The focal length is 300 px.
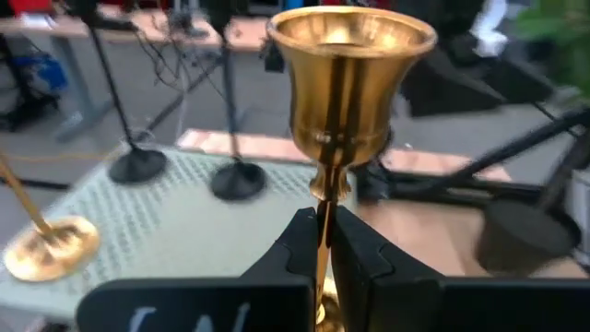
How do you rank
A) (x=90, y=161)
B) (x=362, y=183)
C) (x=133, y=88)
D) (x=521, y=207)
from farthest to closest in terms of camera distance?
(x=133, y=88), (x=90, y=161), (x=362, y=183), (x=521, y=207)

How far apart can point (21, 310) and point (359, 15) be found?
1.044 feet

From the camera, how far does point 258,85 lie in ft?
10.180

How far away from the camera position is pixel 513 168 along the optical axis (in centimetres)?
214.9

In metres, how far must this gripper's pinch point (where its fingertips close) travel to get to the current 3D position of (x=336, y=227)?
0.022

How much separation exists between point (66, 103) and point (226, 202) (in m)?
3.015

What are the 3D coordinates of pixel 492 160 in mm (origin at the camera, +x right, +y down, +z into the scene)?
(334, -13, 506)

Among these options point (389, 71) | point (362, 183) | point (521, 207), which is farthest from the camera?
point (362, 183)

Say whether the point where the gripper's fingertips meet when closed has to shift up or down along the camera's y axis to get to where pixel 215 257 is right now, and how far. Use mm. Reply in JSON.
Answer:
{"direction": "down", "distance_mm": 63}

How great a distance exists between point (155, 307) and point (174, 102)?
296.9 cm

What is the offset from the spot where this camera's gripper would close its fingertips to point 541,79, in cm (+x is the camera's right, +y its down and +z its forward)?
(16.7, -8.4, 10.4)

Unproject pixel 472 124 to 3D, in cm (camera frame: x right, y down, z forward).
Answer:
(158.9, -39.8, 269.3)

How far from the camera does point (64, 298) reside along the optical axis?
0.775 ft

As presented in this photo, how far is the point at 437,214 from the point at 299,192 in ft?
1.081

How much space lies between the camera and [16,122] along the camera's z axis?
7.223 ft

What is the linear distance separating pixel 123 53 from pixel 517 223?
14.190ft

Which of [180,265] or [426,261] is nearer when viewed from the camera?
[180,265]

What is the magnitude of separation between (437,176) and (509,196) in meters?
0.119

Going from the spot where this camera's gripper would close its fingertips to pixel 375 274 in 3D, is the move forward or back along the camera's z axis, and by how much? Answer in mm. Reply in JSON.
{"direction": "back", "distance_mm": 49}

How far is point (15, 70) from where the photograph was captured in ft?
7.078

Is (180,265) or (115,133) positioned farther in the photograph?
(115,133)

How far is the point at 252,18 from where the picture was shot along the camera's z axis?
2.145 m

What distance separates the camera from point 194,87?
3005 mm

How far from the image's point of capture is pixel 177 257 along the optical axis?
0.272 metres

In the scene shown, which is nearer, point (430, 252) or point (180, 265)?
point (180, 265)

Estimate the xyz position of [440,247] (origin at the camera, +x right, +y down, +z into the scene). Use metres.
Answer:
(0.235, 0.130, 0.488)

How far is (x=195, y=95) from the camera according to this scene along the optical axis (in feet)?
9.402
